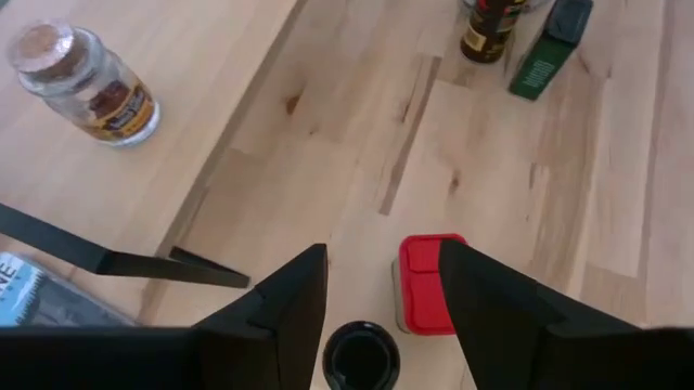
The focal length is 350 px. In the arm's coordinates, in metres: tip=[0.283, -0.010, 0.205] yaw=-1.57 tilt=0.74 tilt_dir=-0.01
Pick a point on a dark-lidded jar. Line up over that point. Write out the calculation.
Dark-lidded jar: at (361, 355)
Where the gripper would land: (359, 313)
Gap right in the image ≈ -0.002 m
Gap up in the image ≈ -0.031 m
Image right, in the arm's axes = (cos(yaw), sin(yaw)) = (cos(-1.57), sin(-1.57)) = (0.001, -1.000)
Image up, in the arm's axes = (-sin(yaw), cos(yaw)) = (1.000, 0.001)
Move = gap right × image right + gap up × image up = -0.002 × (0.001, -1.000) + (-0.031) × (1.000, 0.001) = (-0.031, 0.002) m
New position = tip + move = (0.283, -0.010) + (-0.031, 0.002) = (0.252, -0.008) m
Distance to move = √((-0.031)² + 0.002²) = 0.031 m
Lined up before the move (within 0.02 m)? 0.031 ≥ 0.02, so no
